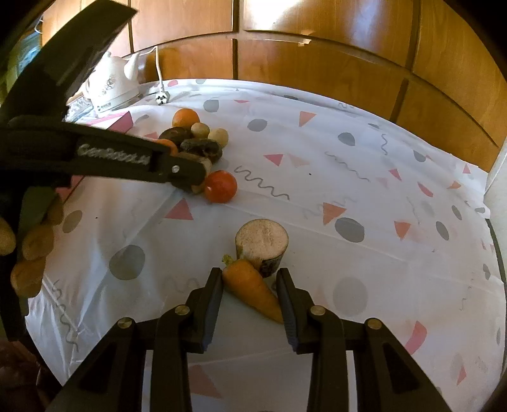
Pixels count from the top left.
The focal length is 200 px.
(1) Suppose this picture is shown in a mirrored, selfie-style preview. Does the red tomato seen at (x=221, y=186) appear on the right or left side of the white electric kettle?
Solution: left
(2) If this photo were flipped left to right, would the red tomato seen at (x=221, y=186) appear to the right or left of the white electric kettle?
Solution: left
(3) Sweeping upward from the bottom border of the picture, would the white electric kettle be reached before the red tomato seen at (x=221, y=186)?
Solution: no
(4) If a waterline drawn on the image rose steadily from its bottom edge, which of the white electric kettle or the red tomato seen at (x=221, y=186) would it reach last?
Solution: the white electric kettle
